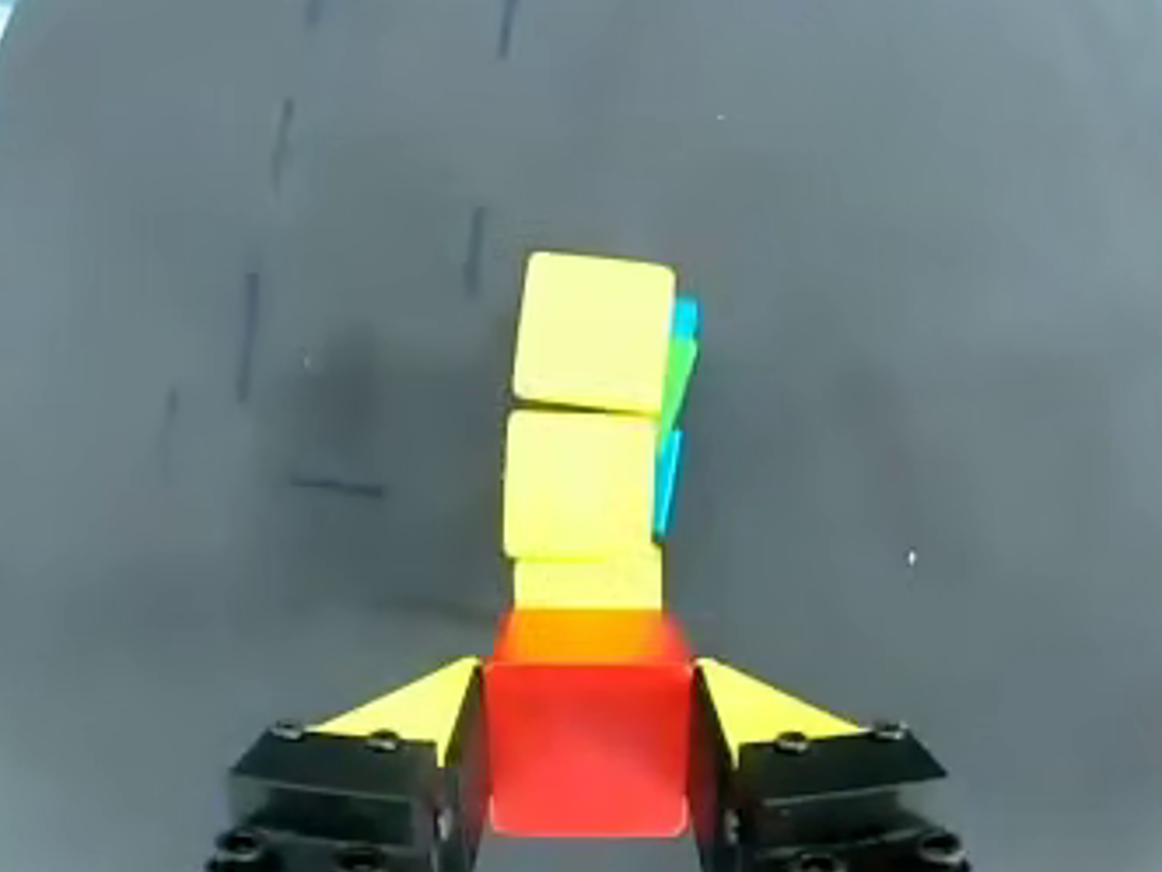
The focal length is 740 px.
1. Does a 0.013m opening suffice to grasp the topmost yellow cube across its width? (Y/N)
N
